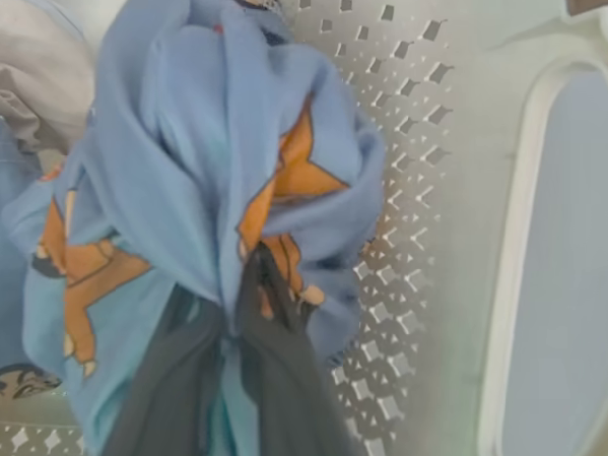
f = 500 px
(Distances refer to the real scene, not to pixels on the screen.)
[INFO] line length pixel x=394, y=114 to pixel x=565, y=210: 18cm.
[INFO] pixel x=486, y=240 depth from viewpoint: 12cm.
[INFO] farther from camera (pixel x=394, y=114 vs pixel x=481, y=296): Pixel x=394, y=114.
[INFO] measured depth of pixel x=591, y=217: 29cm.
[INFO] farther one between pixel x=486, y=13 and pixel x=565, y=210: Pixel x=565, y=210.
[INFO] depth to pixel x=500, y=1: 11cm.
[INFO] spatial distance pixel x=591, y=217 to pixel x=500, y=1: 21cm.
